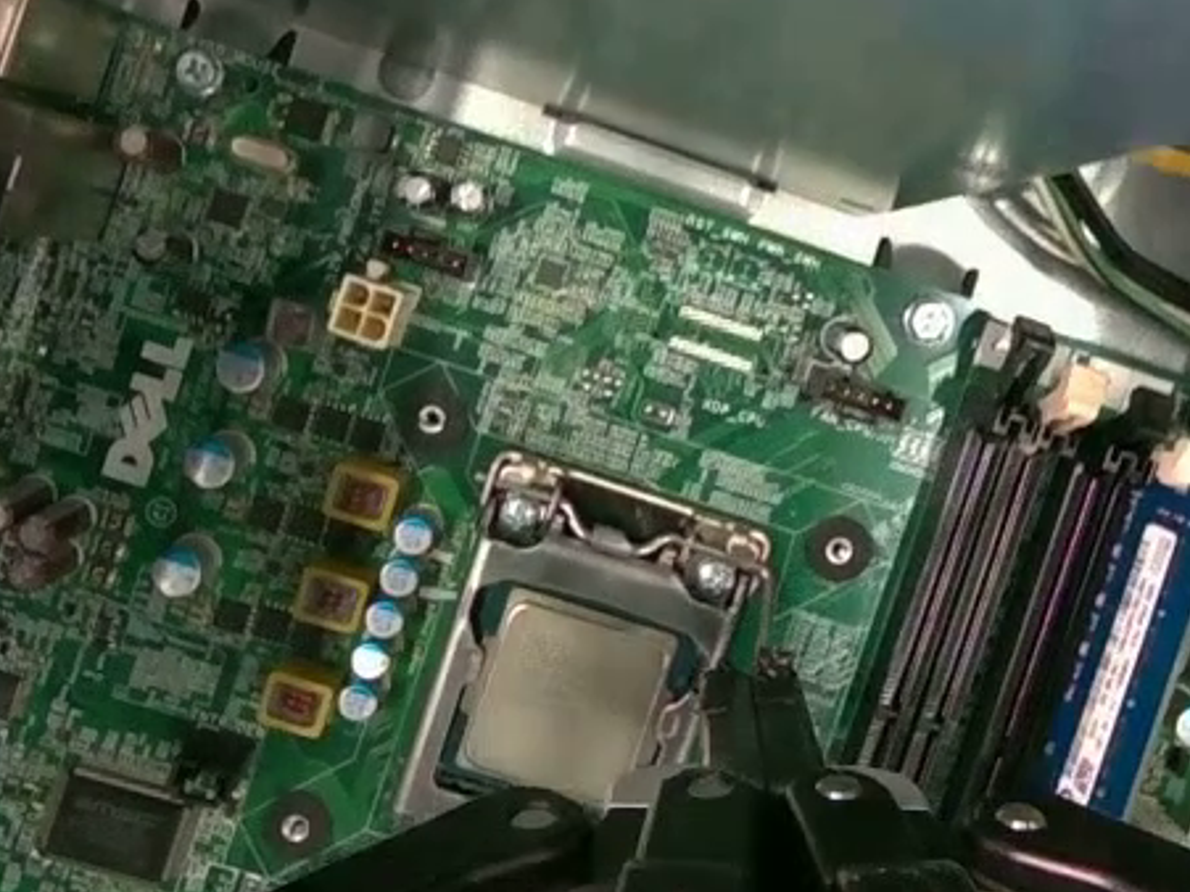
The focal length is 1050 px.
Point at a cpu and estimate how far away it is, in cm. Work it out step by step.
Location: (563, 684)
Edge pixels: (479, 675), (656, 725)
Span in the image = √((656 - 479)² + (725 - 675)²) = 184 px
True span ≈ 3.2 cm
Depth = focal length · true span / span in the image = 1050 · 3.2 / 184 = 18.3 cm
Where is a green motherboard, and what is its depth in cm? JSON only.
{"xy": [138, 455], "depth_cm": 17.8}
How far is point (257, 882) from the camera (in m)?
0.18
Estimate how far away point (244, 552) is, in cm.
18.0
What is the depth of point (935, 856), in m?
0.09
